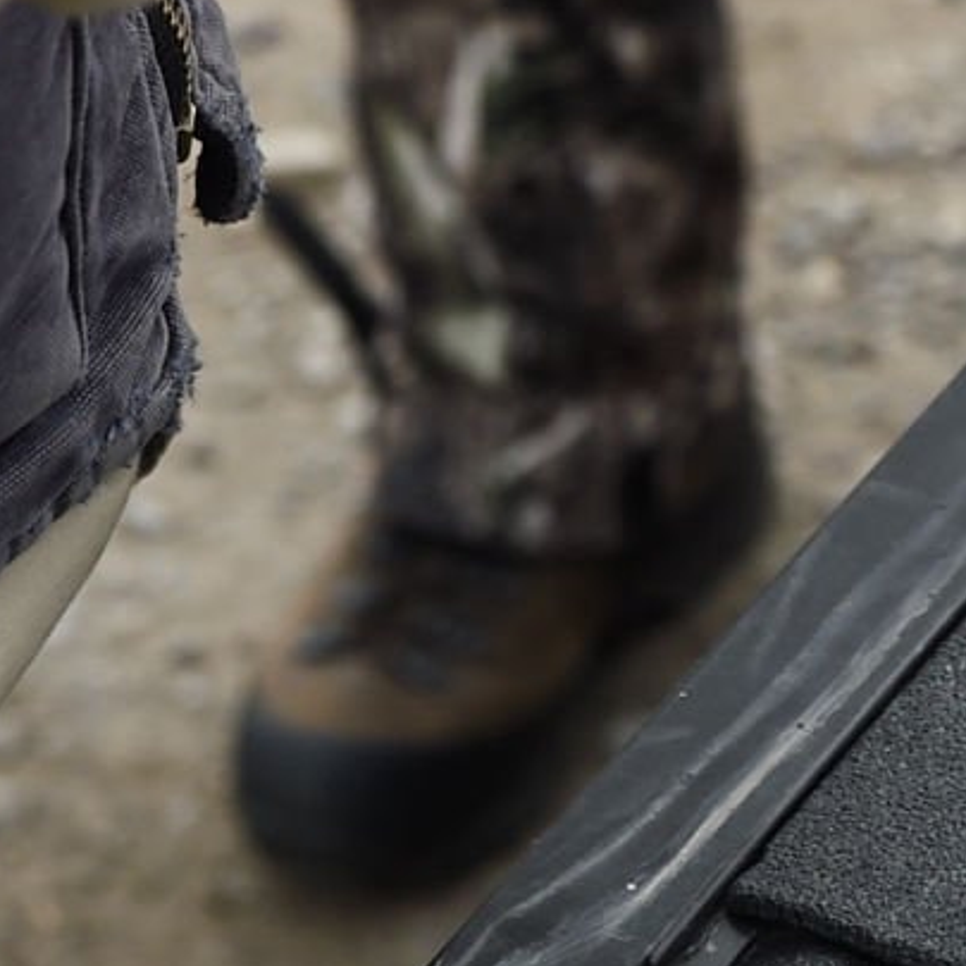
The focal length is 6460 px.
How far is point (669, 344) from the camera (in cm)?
208.8
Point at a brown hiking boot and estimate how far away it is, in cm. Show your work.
Position in the image: (459, 680)
Edge pixels: (249, 826), (764, 466)
Span in pixels = sqrt((764 - 249)^2 + (826 - 466)^2) = 628 px
Actual span: about 20.3 cm
Depth = focal length * actual span / span in pixels = 6460 * 20.3 / 628 = 208.8 cm
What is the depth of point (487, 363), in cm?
207.1
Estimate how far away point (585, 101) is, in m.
2.028
